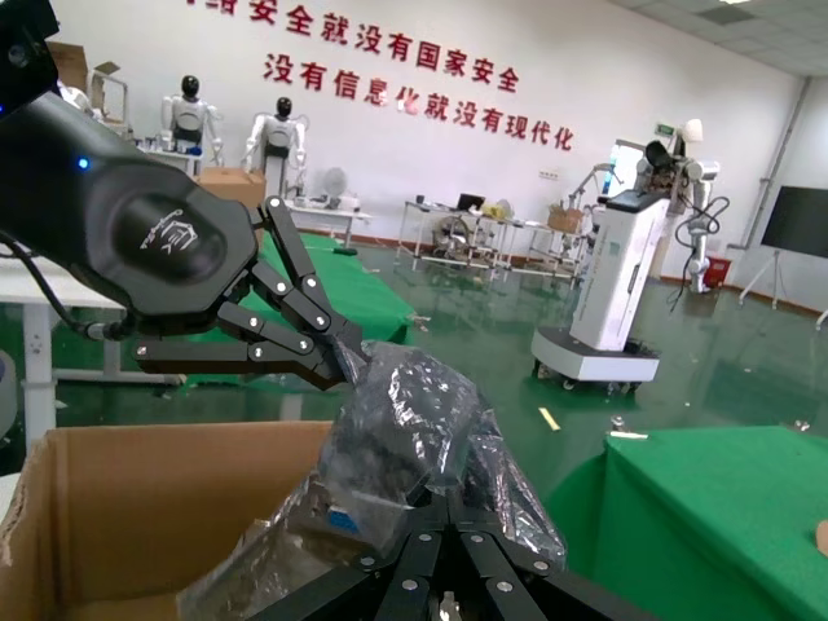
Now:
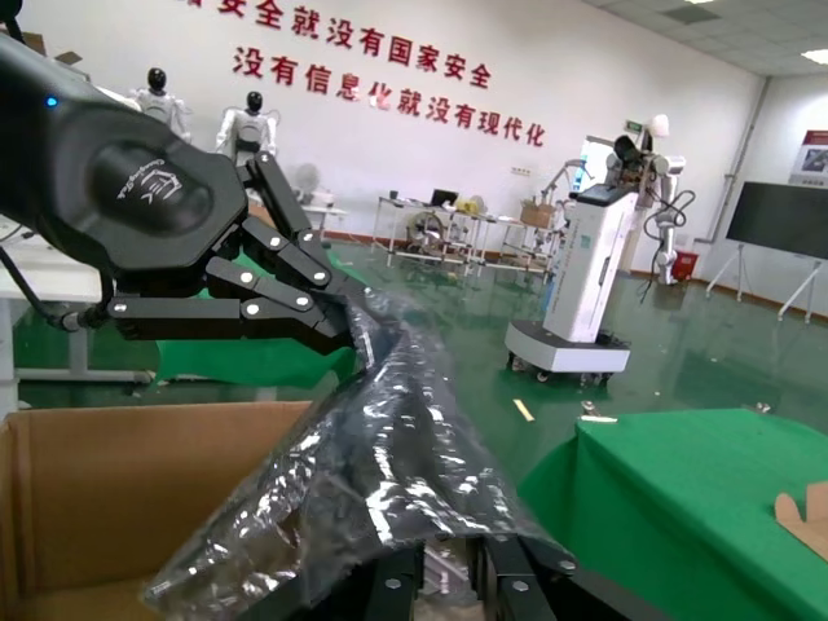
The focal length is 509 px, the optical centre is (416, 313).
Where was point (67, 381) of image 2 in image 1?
[101, 381]
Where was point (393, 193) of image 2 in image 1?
[420, 197]
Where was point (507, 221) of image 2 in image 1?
[534, 226]
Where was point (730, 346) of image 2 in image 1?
[764, 355]
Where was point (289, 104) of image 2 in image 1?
[317, 109]
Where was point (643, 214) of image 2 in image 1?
[675, 220]
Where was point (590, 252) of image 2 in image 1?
[619, 260]
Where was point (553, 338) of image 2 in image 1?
[579, 346]
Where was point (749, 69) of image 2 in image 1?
[788, 70]
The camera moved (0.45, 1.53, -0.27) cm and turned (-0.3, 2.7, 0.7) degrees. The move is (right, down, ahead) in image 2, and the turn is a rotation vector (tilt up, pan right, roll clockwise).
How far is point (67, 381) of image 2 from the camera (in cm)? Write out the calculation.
Same point in image 1: (101, 381)
Lens distortion: small
Without the rotation = (101, 381) rotated by (0.3, -2.7, -0.7) degrees = (68, 384)
Parallax in y = 384 - 381 = 3 px, too small to triangulate
Depth by eye: about 196.4 cm
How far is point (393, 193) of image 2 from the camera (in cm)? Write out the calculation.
Same point in image 1: (420, 197)
Lens distortion: small
Without the rotation = (420, 197) rotated by (0.3, -2.7, -0.7) degrees = (395, 194)
Parallax in x = 395 - 393 = 2 px, too small to triangulate
Depth by eye: about 529.1 cm
